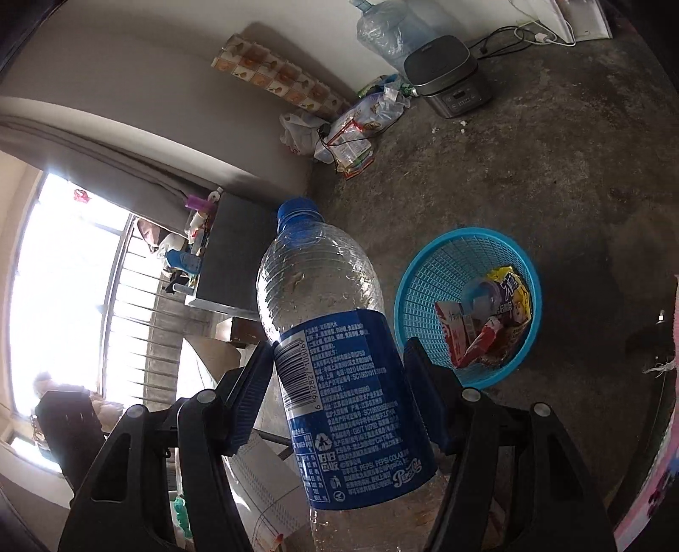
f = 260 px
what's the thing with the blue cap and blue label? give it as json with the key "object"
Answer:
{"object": "plastic bottle"}
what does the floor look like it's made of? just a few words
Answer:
bare grey concrete
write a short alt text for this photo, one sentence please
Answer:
a black gripper holds a clear pepsi bottle in a room with a blue waste basket on the floor.
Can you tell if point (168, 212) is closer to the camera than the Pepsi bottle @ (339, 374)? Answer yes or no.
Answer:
no
